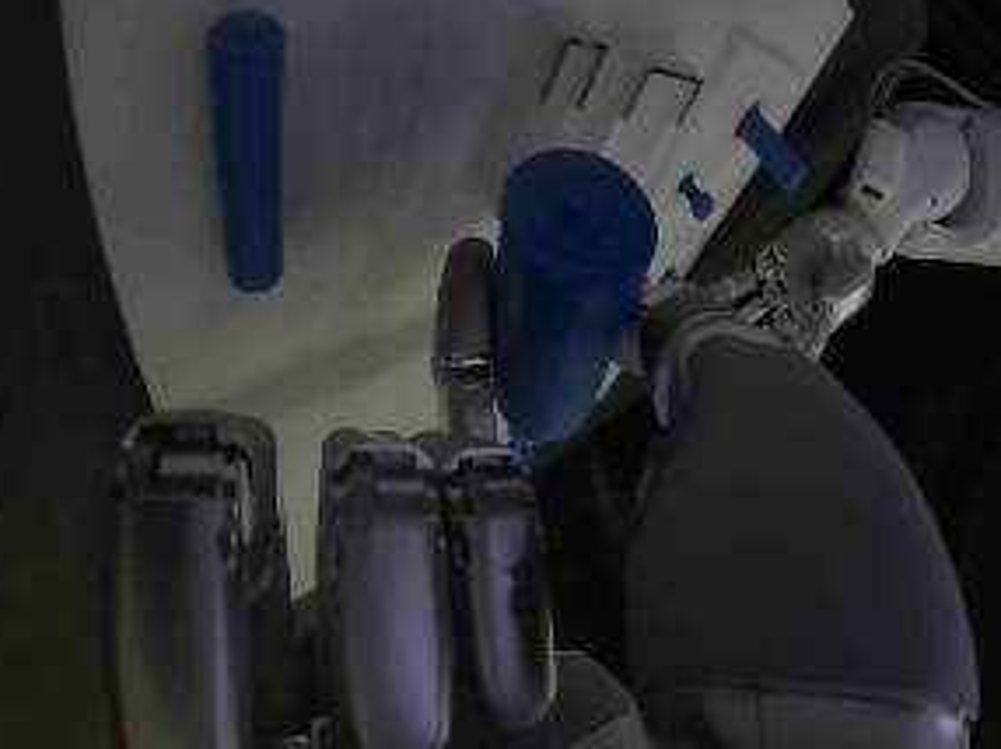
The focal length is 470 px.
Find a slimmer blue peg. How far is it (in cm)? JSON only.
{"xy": [246, 152], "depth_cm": 7.9}
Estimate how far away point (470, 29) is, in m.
0.110
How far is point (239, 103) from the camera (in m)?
0.072
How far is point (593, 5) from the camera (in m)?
0.129
